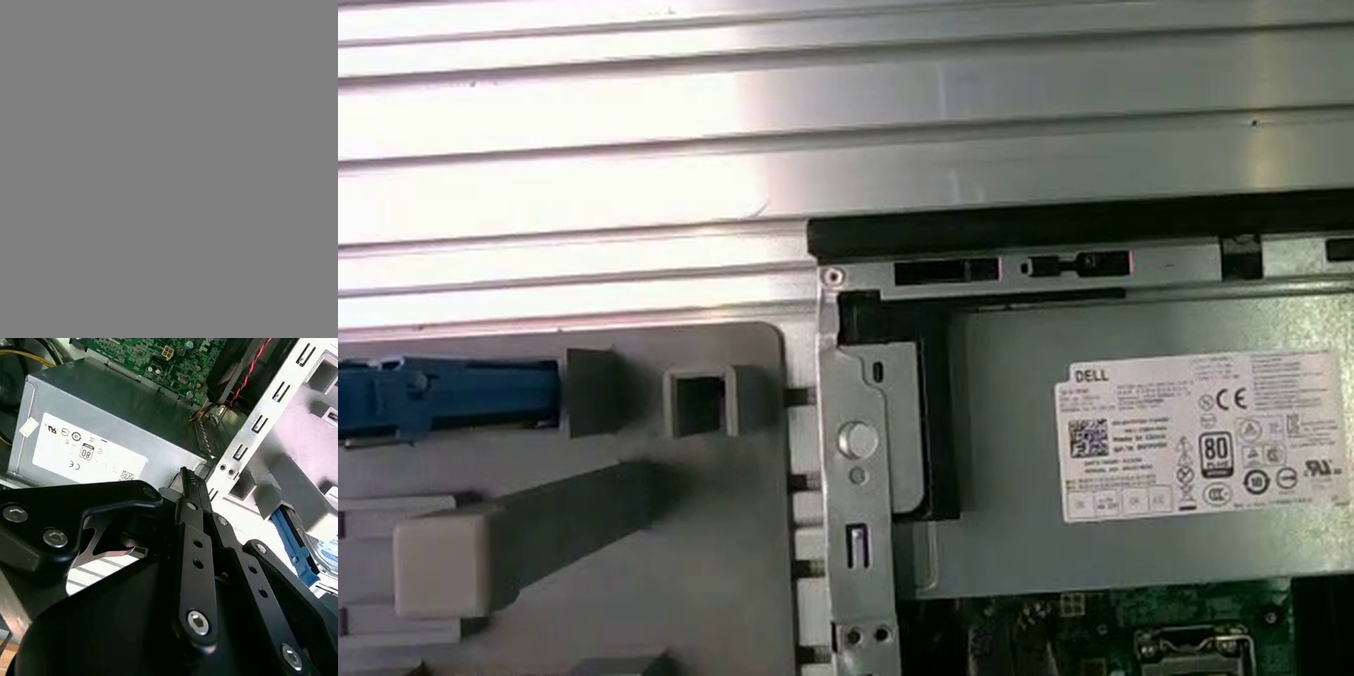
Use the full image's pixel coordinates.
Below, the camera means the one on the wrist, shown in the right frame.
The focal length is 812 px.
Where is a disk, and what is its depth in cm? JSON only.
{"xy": [435, 396], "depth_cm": 25.3}
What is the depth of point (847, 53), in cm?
37.6
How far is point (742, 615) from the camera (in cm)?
36.3
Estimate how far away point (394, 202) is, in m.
0.376
